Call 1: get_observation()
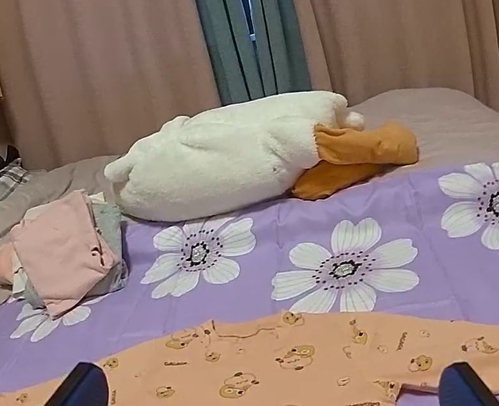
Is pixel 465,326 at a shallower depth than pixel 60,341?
yep
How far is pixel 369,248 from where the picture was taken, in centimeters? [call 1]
around 64.6cm
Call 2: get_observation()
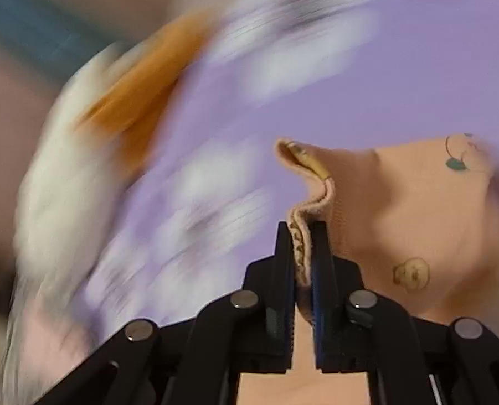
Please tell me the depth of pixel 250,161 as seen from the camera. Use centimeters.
around 41.6cm
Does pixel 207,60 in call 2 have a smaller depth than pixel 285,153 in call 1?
yep
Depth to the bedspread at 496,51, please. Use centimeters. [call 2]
around 16.7cm
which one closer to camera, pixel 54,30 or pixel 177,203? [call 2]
pixel 177,203
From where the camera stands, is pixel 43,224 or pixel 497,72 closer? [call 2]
pixel 497,72
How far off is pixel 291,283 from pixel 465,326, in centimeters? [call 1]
around 28.9cm
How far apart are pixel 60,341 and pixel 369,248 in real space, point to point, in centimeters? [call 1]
around 58.3cm
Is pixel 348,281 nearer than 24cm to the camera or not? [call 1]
nope
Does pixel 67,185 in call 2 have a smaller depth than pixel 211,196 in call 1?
yep
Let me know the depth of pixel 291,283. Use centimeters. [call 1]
around 62.3cm
